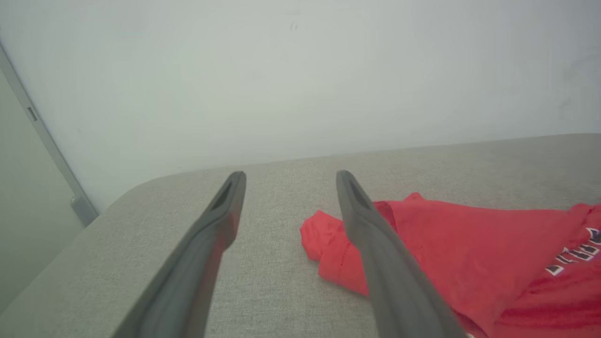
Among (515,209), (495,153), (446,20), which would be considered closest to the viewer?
(515,209)

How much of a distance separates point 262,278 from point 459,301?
0.575ft

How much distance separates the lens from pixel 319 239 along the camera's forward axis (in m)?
0.240

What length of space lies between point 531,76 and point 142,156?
1.095m

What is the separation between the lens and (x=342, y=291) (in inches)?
8.53

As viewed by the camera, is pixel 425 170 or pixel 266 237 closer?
pixel 266 237

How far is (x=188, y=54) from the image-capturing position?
0.541m

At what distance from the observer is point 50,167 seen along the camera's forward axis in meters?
0.619

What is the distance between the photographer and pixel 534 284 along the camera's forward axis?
185 millimetres

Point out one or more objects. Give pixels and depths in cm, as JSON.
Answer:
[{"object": "shirt", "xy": [446, 244], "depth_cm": 21.2}]

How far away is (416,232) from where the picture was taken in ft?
0.725

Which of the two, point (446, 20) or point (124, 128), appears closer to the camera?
point (446, 20)

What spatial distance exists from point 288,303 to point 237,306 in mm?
49

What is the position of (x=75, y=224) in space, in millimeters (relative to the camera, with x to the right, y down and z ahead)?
(-694, 195, 686)

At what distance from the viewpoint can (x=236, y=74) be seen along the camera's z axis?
0.564m

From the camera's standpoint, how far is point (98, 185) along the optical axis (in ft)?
2.332

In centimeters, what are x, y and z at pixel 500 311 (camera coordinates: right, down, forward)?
(15.2, 11.2, 16.3)

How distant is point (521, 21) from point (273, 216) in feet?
2.413
